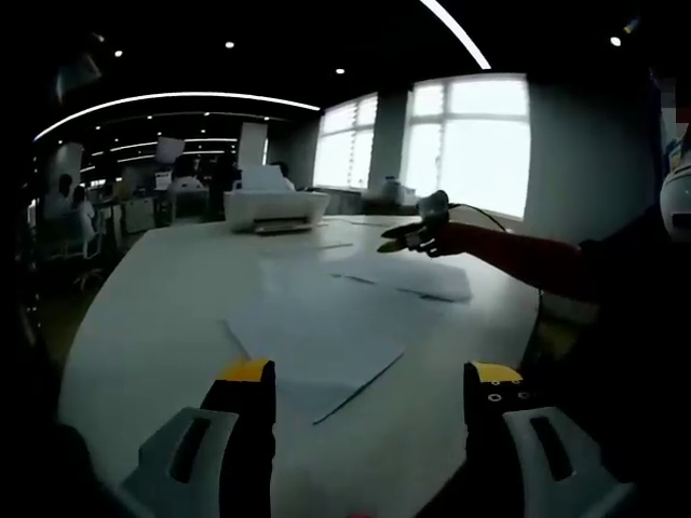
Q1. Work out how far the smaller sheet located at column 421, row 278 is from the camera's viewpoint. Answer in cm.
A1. 49.7 cm or so.

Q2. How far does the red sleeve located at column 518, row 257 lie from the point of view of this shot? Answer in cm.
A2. Roughly 34.9 cm from the viewpoint.

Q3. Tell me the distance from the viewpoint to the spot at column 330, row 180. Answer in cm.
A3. Somewhere near 413.0 cm.

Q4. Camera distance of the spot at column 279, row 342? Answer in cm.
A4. It's 24.5 cm away.

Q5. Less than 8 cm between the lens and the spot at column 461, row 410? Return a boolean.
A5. false

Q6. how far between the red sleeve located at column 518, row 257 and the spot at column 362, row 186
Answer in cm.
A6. About 341.6 cm, straight-line.

